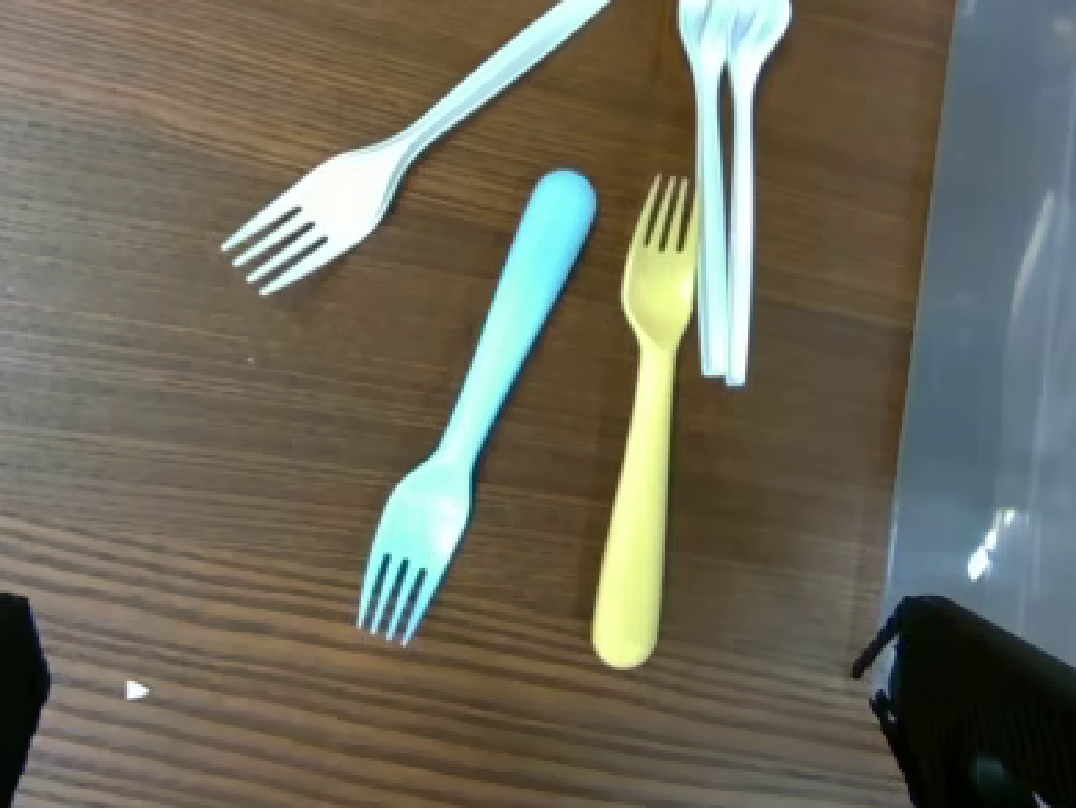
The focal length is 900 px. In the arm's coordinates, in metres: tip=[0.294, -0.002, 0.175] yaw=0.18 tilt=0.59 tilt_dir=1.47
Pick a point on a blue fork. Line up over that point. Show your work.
Blue fork: at (423, 522)
Spot straight below the gripper: (356, 492)
Offset right in the picture ~ 0.021 m
Offset up in the picture ~ -0.009 m
Picture right, in the arm's axes = (cos(yaw), sin(yaw)) = (cos(0.18), sin(0.18)) = (0.984, 0.179)
Picture up, in the arm's axes = (-sin(yaw), cos(yaw)) = (-0.179, 0.984)
Move = offset right * picture right + offset up * picture up = 0.021 * (0.984, 0.179) + (-0.009) * (-0.179, 0.984) = (0.022, -0.005) m
Goal = tip + move = (0.294, -0.002) + (0.022, -0.005) = (0.316, -0.007) m
Length of the move = sqrt(0.022**2 + (-0.005)**2) = 0.023 m
Lined up already (within 0.02 m)? 0.023 >= 0.02, so no
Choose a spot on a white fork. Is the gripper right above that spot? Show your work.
White fork: at (324, 213)
Spot straight below the gripper: (356, 492)
Offset right in the picture ~ -0.012 m
Offset up in the picture ~ 0.087 m
Picture right, in the arm's axes = (cos(yaw), sin(yaw)) = (cos(0.18), sin(0.18)) = (0.984, 0.179)
Picture up, in the arm's axes = (-sin(yaw), cos(yaw)) = (-0.179, 0.984)
Move = offset right * picture right + offset up * picture up = -0.012 * (0.984, 0.179) + 0.087 * (-0.179, 0.984) = (-0.027, 0.083) m
Goal = tip + move = (0.294, -0.002) + (-0.027, 0.083) = (0.267, 0.081) m
Length of the move = sqrt((-0.027)**2 + 0.083**2) = 0.087 m
Lined up (within 0.02 m)? 0.087 >= 0.02, so no
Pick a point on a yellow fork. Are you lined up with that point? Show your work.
Yellow fork: at (663, 249)
Spot straight below the gripper: (356, 492)
Offset right in the picture ~ 0.102 m
Offset up in the picture ~ 0.081 m
Picture right, in the arm's axes = (cos(yaw), sin(yaw)) = (cos(0.18), sin(0.18)) = (0.984, 0.179)
Picture up, in the arm's axes = (-sin(yaw), cos(yaw)) = (-0.179, 0.984)
Move = offset right * picture right + offset up * picture up = 0.102 * (0.984, 0.179) + 0.081 * (-0.179, 0.984) = (0.086, 0.098) m
Goal = tip + move = (0.294, -0.002) + (0.086, 0.098) = (0.380, 0.096) m
Length of the move = sqrt(0.086**2 + 0.098**2) = 0.130 m
Lined up (within 0.02 m)? 0.130 >= 0.02, so no
